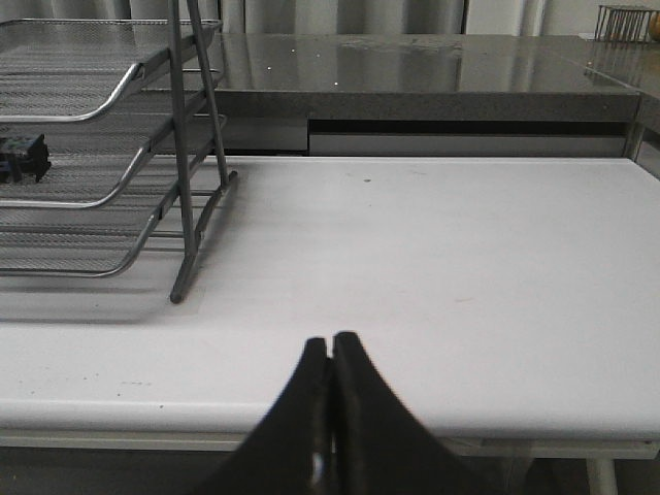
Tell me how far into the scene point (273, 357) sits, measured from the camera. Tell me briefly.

Its depth is about 37.8 centimetres.

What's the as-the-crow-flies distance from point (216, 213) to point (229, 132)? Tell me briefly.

Roughly 19.1 centimetres.

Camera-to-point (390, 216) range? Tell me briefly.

About 58.4 centimetres from the camera.

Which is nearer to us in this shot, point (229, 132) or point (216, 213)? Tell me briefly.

Looks like point (216, 213).

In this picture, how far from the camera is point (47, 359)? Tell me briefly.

Its depth is about 37.2 centimetres.

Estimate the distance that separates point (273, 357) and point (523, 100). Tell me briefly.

~51.0 centimetres

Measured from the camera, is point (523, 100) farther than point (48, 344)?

yes

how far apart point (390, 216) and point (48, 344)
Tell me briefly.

Just about 36.0 centimetres.

